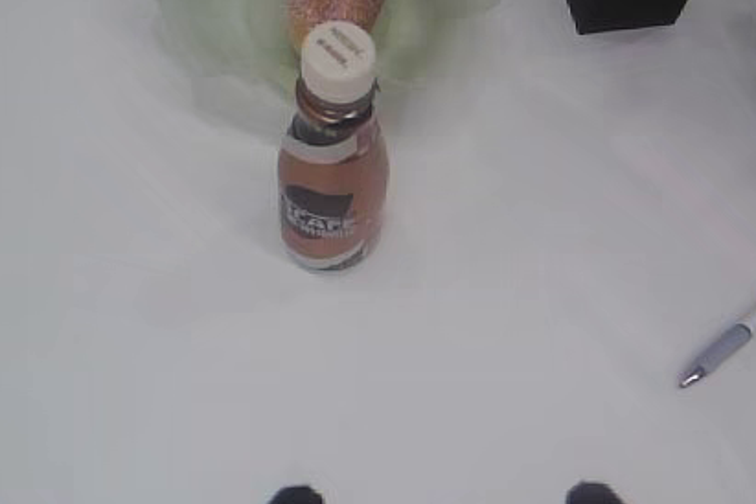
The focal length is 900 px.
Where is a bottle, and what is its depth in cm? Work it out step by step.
Position in the image: (335, 168)
Opposite edges: (282, 146), (383, 146)
Apparent size = 383 - 282 = 101 px
True size ≈ 4.9 cm
Distance = focal length · true size / apparent size = 900 · 4.9 / 101 = 43.7 cm
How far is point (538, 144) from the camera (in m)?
0.57
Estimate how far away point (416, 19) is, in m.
0.59
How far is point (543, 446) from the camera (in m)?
0.50
